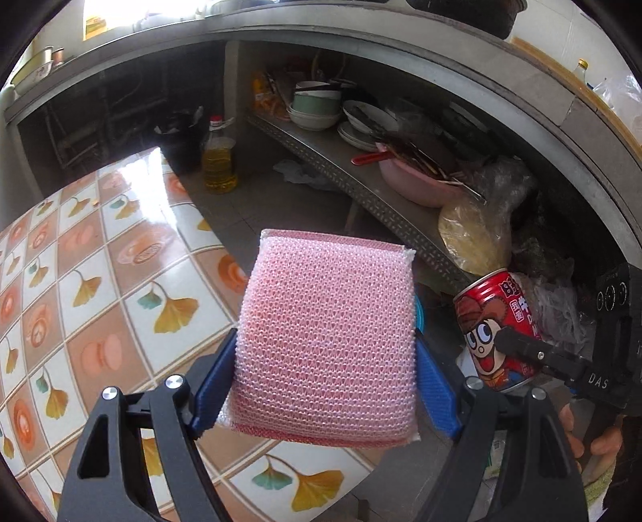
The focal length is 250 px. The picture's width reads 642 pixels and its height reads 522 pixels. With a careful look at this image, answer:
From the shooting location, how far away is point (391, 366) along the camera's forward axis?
95 millimetres

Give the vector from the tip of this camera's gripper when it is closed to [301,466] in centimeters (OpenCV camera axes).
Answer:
(-1.5, 11.6, 1.9)

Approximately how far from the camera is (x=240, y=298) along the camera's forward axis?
9.10 inches

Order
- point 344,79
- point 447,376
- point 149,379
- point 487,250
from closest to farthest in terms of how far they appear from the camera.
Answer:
1. point 447,376
2. point 149,379
3. point 487,250
4. point 344,79

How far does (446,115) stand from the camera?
1.766 feet

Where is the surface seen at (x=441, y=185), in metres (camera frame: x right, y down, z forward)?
(0.250, -0.179, 0.452)

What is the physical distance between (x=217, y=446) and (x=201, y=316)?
11.7 centimetres

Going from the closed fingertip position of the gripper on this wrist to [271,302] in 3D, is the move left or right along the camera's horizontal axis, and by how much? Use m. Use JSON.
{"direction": "left", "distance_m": 0.022}

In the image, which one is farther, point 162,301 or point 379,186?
point 379,186

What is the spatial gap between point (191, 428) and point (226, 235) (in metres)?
0.860

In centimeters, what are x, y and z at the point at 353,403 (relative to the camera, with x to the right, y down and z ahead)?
(1.3, 5.3, 8.9)

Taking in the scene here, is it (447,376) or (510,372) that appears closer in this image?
(447,376)

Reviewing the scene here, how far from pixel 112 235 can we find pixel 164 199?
3.57 inches

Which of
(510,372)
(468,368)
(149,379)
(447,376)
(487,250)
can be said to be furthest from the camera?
(468,368)

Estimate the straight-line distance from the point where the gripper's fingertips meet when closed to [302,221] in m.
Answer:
0.837

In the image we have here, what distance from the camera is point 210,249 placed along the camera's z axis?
0.259m

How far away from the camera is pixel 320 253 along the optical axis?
123 mm

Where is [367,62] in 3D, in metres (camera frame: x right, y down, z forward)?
(0.187, -0.839, 0.721)

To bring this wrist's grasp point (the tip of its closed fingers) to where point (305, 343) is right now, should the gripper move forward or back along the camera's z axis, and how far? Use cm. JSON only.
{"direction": "back", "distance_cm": 3.0}

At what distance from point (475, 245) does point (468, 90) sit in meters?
0.299

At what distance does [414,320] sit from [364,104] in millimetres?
799

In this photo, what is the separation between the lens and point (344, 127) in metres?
0.645

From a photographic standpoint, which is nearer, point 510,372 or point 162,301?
point 510,372

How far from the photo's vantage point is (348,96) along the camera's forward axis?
0.753 meters

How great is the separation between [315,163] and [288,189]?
0.422 meters

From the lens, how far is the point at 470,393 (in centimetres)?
6.4

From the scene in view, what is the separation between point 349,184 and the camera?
1.908 ft
